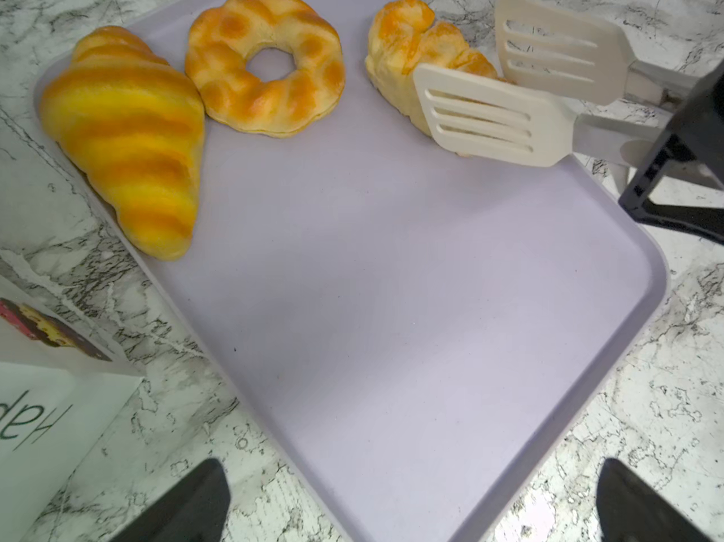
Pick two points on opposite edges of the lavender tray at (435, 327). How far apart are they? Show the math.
True size ≈ 38.4 cm
Edge pixels: (135, 19), (552, 446)
Apparent size = √((552 - 135)² + (446 - 19)²) = 597 px
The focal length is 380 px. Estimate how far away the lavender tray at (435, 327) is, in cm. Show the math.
Depth = focal length × true size / apparent size = 380 × 38.4 / 597 = 24.4 cm
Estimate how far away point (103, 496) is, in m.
0.196
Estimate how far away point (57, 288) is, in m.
0.220
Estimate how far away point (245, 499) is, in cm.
20.5
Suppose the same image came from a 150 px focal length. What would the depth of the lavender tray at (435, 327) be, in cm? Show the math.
Depth = focal length × true size / apparent size = 150 × 38.4 / 597 = 9.6 cm
